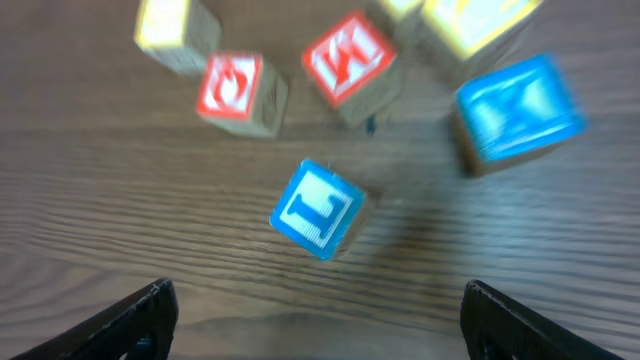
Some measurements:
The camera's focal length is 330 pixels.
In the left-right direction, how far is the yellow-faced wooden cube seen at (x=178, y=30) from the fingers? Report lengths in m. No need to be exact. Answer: It's 0.07 metres to the left.
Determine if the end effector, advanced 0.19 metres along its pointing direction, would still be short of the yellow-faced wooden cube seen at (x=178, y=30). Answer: No.
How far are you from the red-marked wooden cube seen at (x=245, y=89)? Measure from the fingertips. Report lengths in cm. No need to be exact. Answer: roughly 10 centimetres
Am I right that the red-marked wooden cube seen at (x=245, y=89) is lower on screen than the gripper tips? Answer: No.
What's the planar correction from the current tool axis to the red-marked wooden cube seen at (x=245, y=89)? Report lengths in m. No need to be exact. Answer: Shift 0.03 metres to the left and 0.05 metres up.
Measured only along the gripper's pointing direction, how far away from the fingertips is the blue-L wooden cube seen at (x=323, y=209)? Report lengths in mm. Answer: 35 millimetres forward.
